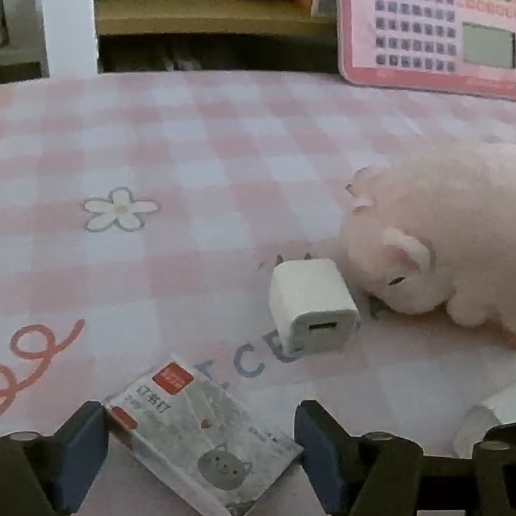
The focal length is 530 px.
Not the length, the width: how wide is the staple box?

3.2 cm

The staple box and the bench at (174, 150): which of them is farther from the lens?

the bench

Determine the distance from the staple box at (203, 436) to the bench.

21.0 cm

